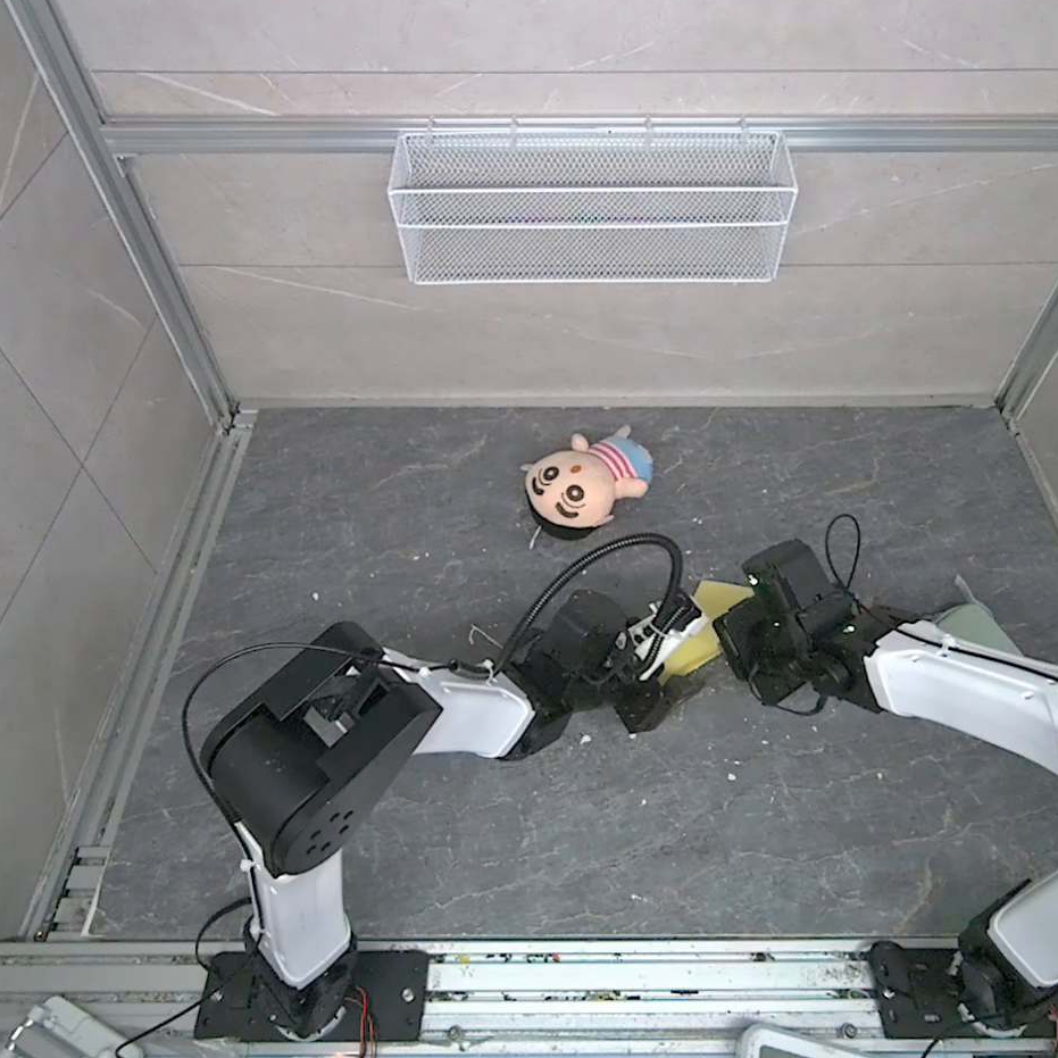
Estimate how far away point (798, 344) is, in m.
1.195
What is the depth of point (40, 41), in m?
0.841
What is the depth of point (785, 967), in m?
0.769
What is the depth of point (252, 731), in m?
0.502
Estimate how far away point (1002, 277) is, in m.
1.113
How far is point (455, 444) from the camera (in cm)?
119.1
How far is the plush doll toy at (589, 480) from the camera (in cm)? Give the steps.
Edge pixels: (529, 513), (649, 448)
Actual size ≈ 18.3 cm
Apparent size = √((649 - 529)² + (513 - 448)²) = 136 px
Focal length ≈ 830 px
Depth = focal length · actual size / apparent size = 830 · 18.3 / 136 = 111.7 cm
